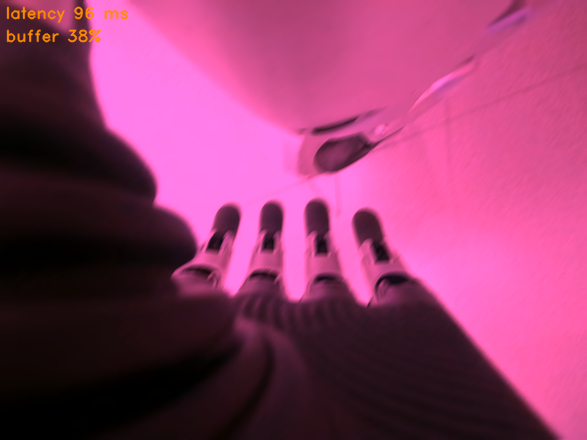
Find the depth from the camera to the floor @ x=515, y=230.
Approximately 18.7 inches.
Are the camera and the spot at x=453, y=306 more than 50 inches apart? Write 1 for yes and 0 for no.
0
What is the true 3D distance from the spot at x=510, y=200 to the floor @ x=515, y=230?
I'd say 2.2 inches.
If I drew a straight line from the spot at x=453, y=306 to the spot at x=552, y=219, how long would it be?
Best guess: 8.7 inches.
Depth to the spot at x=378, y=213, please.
That's 21.6 inches.
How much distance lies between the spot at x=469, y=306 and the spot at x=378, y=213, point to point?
The distance is about 9.7 inches.
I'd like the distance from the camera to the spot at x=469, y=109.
Roughly 18.5 inches from the viewpoint.
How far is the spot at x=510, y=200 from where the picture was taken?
I'd say 18.5 inches.
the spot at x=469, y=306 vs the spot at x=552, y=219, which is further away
My answer is the spot at x=469, y=306.
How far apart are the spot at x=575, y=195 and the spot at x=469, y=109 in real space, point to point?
Straight line: 8.7 inches.
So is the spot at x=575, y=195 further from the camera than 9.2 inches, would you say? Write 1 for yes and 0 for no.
1
